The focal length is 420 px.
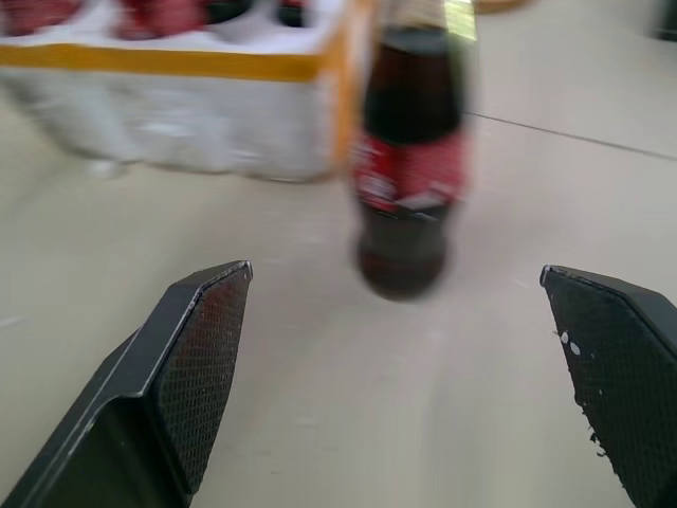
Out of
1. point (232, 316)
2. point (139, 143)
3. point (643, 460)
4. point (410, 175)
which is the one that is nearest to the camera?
point (643, 460)

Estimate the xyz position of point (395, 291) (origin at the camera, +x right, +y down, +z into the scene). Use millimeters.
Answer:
(36, 22, 245)

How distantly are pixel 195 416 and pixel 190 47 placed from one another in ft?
0.700

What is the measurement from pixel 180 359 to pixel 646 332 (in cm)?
7.4

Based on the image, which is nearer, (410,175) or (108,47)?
(410,175)

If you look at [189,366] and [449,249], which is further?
[449,249]

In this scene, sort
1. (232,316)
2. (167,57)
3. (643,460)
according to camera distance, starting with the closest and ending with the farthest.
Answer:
(643,460) < (232,316) < (167,57)

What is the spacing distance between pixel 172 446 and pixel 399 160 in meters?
0.135

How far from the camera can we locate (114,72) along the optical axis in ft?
0.797

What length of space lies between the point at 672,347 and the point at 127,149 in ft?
1.080

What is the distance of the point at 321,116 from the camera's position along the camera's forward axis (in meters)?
0.245

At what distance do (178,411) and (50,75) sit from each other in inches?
11.06

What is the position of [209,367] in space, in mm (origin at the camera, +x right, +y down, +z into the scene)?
(-22, 20, 73)

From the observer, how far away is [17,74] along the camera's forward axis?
26.2 cm

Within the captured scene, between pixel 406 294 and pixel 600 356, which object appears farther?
pixel 406 294

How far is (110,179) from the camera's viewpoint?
0.324 metres

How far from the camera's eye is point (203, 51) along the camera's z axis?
22.1 centimetres

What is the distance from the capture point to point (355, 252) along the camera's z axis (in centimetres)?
27.1

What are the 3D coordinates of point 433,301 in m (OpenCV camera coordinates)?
(0.059, 0.028, 0.245)

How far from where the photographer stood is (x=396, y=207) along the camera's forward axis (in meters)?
0.185

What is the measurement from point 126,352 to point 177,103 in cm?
22.4

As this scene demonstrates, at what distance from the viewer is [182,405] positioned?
0.063 meters

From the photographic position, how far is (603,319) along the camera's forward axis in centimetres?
7.7
